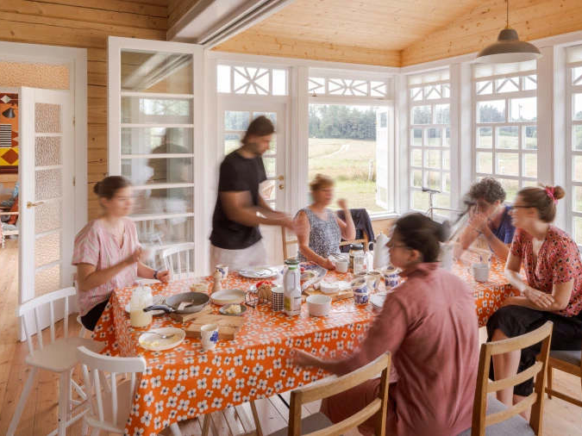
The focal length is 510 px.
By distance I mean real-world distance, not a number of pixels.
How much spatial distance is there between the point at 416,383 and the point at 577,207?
3328mm

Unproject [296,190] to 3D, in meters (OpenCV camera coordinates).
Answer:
(0.06, -0.29, 5.47)

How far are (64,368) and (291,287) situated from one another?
1.13 meters

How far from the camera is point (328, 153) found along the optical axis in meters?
5.90

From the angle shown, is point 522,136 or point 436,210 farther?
point 436,210

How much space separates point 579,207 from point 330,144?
106 inches

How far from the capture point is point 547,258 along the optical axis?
2361 millimetres

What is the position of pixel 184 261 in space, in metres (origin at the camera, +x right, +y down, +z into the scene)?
(-0.95, 0.39, 4.54)

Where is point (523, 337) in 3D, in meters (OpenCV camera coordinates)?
(0.76, 0.39, 1.63)

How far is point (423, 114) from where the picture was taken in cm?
584

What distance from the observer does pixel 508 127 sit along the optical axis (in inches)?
189

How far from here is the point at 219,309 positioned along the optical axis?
222 centimetres

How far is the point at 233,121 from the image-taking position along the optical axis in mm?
5182

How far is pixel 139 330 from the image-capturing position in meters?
2.01

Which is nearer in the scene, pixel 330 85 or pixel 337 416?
pixel 337 416

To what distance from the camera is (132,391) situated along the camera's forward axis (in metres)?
1.72

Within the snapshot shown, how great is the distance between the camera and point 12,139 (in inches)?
351

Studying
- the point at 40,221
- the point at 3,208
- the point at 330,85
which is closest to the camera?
the point at 40,221

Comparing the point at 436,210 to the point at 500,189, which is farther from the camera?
the point at 436,210

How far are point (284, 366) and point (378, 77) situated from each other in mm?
4754

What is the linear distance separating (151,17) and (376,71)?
2.57 m

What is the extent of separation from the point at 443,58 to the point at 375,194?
178cm

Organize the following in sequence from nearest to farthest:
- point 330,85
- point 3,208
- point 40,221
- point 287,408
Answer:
point 287,408 < point 40,221 < point 330,85 < point 3,208
